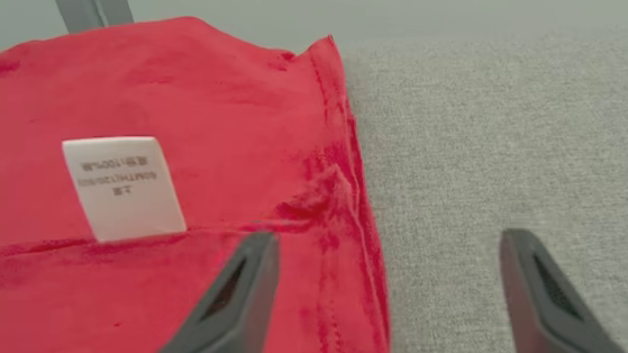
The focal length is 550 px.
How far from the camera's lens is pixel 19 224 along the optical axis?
0.657 ft

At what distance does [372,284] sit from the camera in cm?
15.7

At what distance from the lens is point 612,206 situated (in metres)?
0.20

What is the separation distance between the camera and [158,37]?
29.1cm

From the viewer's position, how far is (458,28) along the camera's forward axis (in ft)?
2.15

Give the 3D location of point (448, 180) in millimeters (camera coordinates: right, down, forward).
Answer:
(54, 2, 216)

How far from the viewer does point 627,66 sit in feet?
0.95

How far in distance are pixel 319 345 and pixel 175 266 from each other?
0.06 metres

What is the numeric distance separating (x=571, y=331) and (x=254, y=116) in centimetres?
19.1

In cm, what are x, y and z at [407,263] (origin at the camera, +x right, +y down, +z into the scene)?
(3.1, 2.9, 18.2)

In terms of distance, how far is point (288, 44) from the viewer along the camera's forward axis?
0.67 meters

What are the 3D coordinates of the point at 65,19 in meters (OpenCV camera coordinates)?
(-0.278, -0.176, 0.661)

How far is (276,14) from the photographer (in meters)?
0.65

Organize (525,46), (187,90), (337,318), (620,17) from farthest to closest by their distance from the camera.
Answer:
(620,17)
(525,46)
(187,90)
(337,318)

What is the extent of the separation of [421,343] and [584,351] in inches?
3.38

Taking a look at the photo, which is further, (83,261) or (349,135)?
(349,135)

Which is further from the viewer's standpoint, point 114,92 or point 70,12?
point 70,12

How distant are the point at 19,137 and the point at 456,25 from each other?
20.53 inches

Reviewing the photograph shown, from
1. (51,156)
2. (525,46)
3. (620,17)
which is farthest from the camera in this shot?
(620,17)

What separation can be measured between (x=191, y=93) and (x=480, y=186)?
0.455 ft

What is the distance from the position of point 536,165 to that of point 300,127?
0.10 metres

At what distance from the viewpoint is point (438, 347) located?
15.4cm
